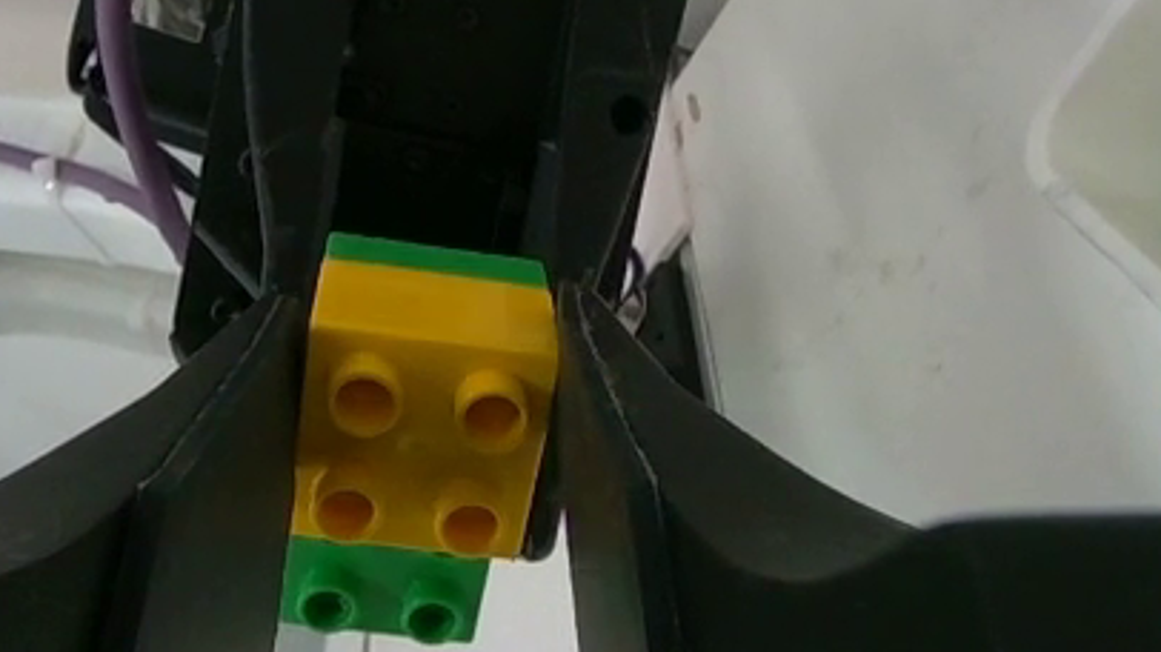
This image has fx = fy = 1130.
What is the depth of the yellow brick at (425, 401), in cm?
14.8
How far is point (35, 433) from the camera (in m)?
1.033
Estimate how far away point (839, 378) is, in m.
0.428
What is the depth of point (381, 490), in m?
0.144
